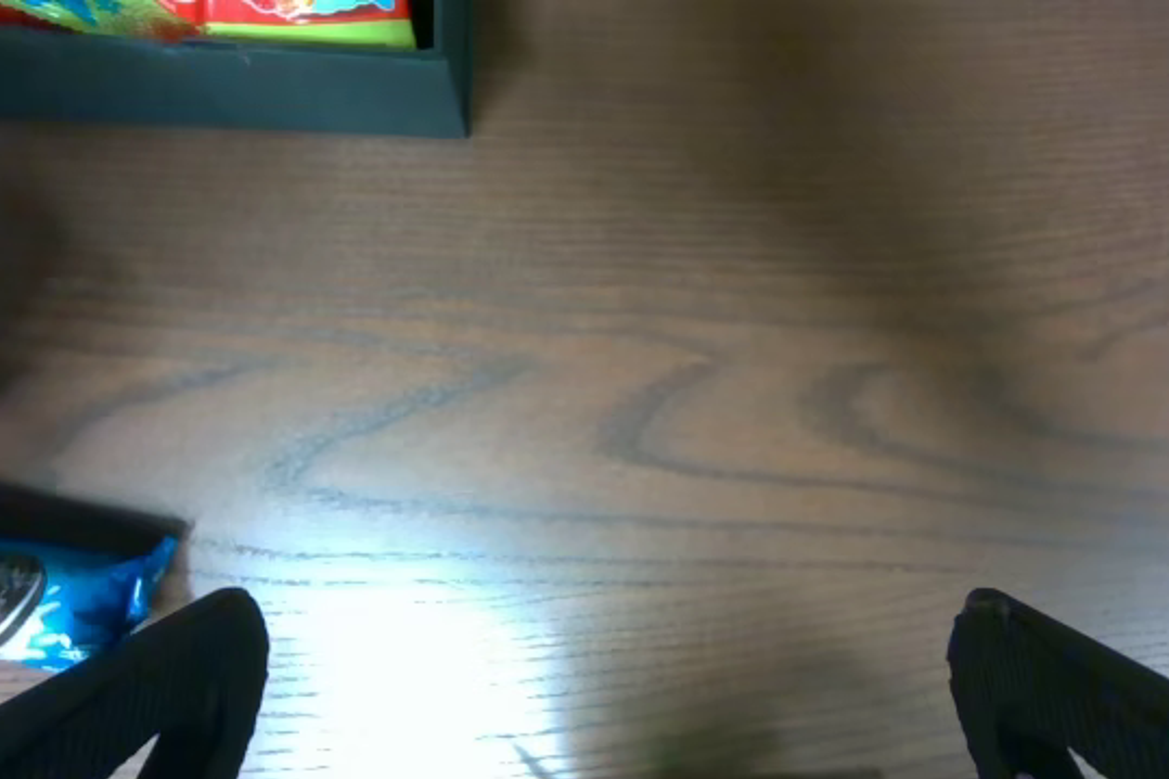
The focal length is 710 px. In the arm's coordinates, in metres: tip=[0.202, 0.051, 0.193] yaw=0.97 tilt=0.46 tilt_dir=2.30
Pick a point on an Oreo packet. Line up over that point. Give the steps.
Oreo packet: at (40, 563)
Where the gripper would land: (550, 475)
Offset right in the image ≈ -0.181 m
Offset up in the image ≈ -0.027 m
Image right, in the arm's axes = (cos(yaw), sin(yaw)) = (cos(0.97), sin(0.97)) = (0.565, 0.825)
Image up, in the arm's axes = (-sin(yaw), cos(yaw)) = (-0.825, 0.565)
Move = offset right × image right + offset up × image up = -0.181 × (0.565, 0.825) + (-0.027) × (-0.825, 0.565) = (-0.080, -0.165) m
Target = tip + move = (0.202, 0.051) + (-0.080, -0.165) = (0.122, -0.114) m
Distance to move = √((-0.080)² + (-0.165)²) = 0.183 m
Lined up to begin with (within 0.02 m)? 0.183 ≥ 0.02, so no
